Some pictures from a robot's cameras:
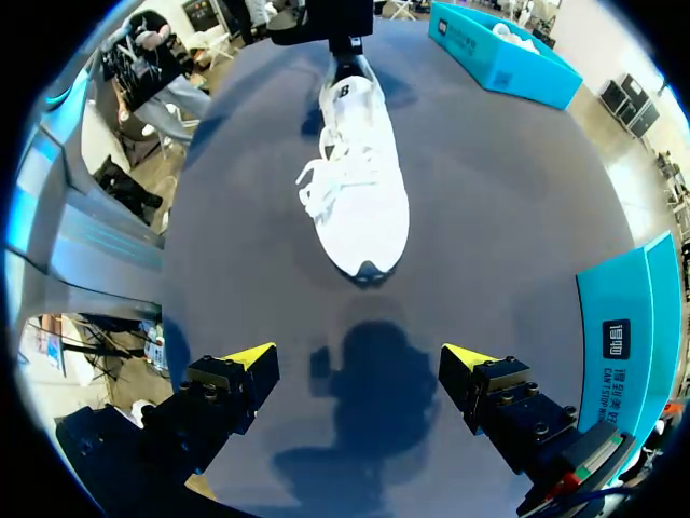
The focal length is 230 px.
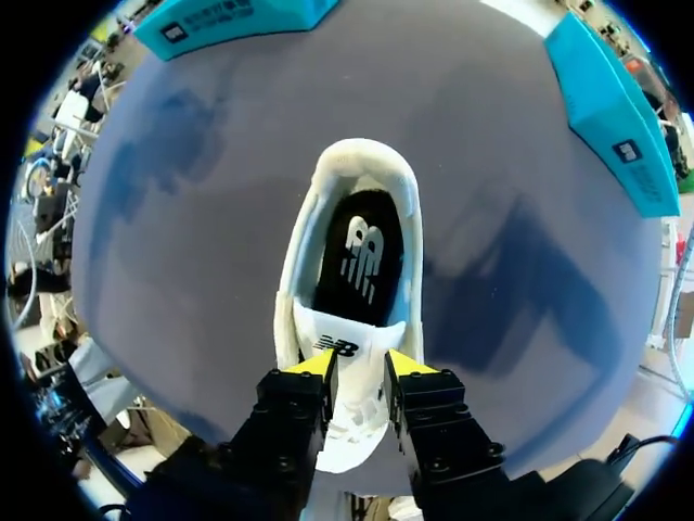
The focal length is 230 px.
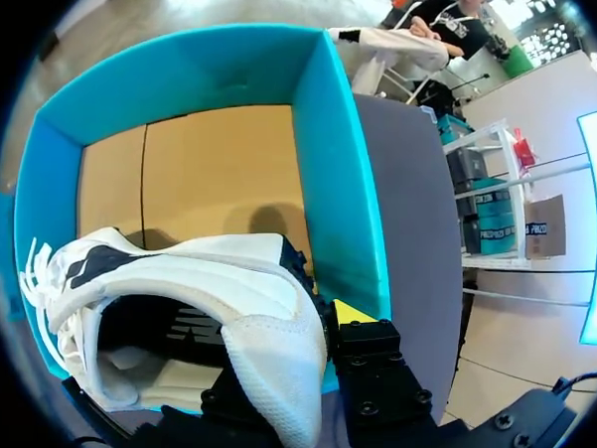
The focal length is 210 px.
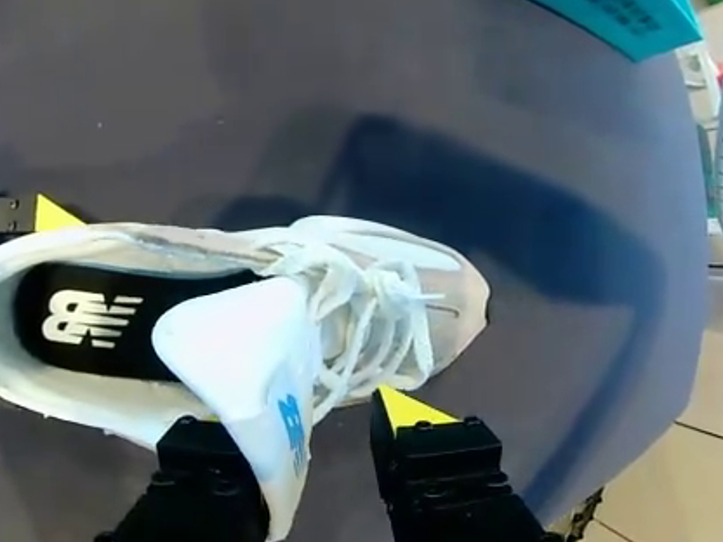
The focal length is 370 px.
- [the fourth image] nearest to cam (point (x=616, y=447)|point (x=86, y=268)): Point (x=86, y=268).
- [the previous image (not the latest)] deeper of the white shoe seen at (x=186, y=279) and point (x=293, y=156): Point (x=293, y=156).
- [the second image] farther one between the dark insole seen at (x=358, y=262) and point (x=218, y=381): Point (x=218, y=381).
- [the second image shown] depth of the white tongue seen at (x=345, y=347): 0.110 m.
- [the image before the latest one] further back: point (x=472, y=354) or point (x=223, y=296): Point (x=472, y=354).
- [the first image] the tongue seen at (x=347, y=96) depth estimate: 0.208 m.
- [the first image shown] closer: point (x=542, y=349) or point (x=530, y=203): Point (x=542, y=349).
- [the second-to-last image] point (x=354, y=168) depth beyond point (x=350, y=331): 0.057 m.
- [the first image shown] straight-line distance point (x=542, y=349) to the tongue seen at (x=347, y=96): 0.395 m.
